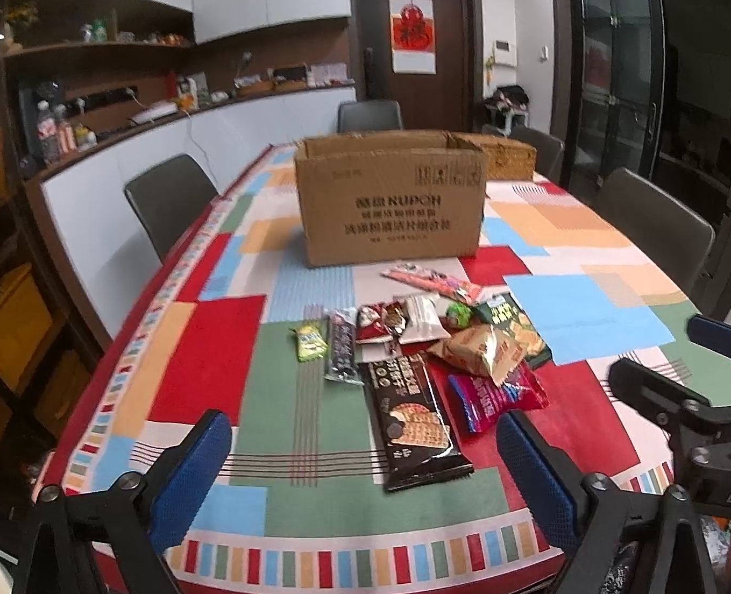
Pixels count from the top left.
Which is the far one, the magenta bag at (x=497, y=397) or the spot at pixel (x=381, y=78)? the spot at pixel (x=381, y=78)
Which has more distance from the camera: the spot at pixel (x=275, y=382) or the spot at pixel (x=161, y=155)? the spot at pixel (x=161, y=155)
Does the camera see the spot at pixel (x=412, y=93) at a greater distance than the spot at pixel (x=580, y=151)? Yes or no? yes
From where the camera stands, is the spot at pixel (x=639, y=297) or the spot at pixel (x=252, y=214) closer? the spot at pixel (x=639, y=297)
